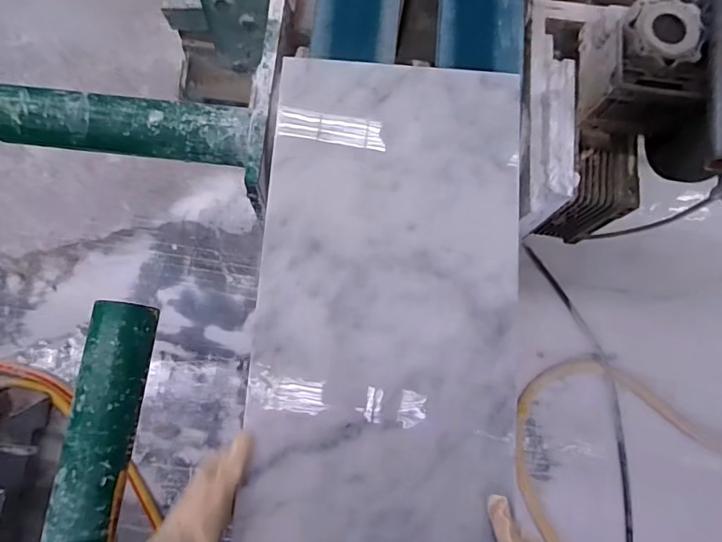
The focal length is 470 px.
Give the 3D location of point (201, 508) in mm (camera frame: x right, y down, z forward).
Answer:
(-157, 233, 440)

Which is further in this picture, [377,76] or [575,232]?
[575,232]

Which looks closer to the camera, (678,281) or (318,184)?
(318,184)

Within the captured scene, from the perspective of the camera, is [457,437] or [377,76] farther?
[377,76]

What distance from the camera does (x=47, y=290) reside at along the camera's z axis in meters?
1.180

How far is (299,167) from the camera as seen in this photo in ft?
1.889

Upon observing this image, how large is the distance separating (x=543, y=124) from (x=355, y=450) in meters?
0.486

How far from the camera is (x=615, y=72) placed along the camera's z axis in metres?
0.566

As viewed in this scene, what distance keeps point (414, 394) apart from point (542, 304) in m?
0.882

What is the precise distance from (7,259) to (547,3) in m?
1.295

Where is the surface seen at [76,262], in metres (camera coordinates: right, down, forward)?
(-0.752, -0.021, 1.212)

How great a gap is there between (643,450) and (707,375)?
0.593m

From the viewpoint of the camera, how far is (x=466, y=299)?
1.800 ft

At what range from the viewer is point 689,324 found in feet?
5.289

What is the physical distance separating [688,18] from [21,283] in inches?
55.51

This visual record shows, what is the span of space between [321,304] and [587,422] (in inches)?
40.27

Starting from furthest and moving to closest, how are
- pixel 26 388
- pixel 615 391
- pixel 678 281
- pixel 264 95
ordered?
pixel 678 281
pixel 615 391
pixel 26 388
pixel 264 95

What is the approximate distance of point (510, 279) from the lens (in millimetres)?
554

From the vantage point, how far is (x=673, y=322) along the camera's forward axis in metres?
1.638

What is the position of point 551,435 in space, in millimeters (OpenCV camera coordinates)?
(499, 435, 1254)

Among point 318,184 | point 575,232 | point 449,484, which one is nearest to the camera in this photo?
point 449,484

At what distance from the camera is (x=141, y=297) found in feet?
3.958

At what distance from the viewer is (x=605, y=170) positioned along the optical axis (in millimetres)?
690
